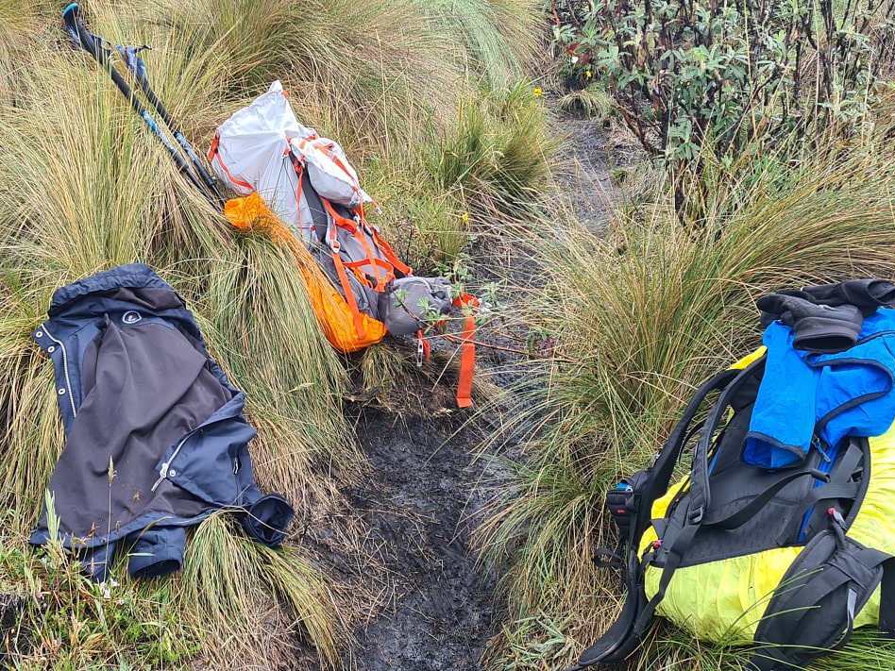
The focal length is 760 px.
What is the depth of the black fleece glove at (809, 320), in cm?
236.3
